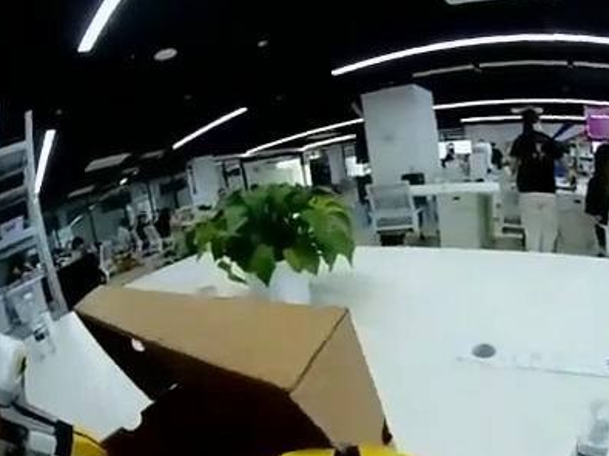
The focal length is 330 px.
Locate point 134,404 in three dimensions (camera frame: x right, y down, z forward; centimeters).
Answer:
(-31.0, 28.6, 45.6)

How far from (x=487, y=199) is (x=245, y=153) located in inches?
176.33

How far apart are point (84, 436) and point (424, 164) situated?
5633mm

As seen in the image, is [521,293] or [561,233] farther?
[561,233]

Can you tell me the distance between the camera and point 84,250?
4.397m

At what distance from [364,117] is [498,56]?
2597 millimetres

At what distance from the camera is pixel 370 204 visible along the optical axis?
3.413m

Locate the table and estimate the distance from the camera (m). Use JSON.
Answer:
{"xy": [563, 313], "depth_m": 0.457}

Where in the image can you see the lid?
(232, 344)

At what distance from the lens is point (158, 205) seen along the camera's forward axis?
5.917m

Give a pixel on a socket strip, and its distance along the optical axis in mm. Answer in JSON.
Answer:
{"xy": [538, 361], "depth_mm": 354}

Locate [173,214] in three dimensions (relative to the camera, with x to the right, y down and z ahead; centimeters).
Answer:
(-235.8, -31.3, 557.5)

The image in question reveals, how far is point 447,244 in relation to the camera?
118.65 inches

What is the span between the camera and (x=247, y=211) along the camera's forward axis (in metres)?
0.623

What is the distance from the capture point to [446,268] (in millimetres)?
821

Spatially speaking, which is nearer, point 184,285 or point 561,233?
point 184,285

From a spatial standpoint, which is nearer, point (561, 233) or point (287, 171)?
point (561, 233)

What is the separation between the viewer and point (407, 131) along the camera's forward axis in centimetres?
523.7

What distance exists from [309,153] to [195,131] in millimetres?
2165

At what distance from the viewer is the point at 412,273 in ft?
2.762
